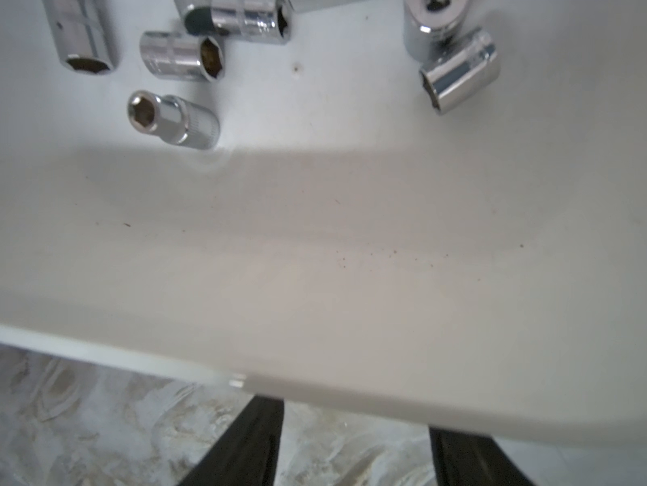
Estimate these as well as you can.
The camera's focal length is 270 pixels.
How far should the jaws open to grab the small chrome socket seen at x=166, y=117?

The real-world width of the small chrome socket seen at x=166, y=117 is close to 16 mm.

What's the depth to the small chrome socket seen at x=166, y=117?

The small chrome socket seen at x=166, y=117 sits 95 mm from the camera.

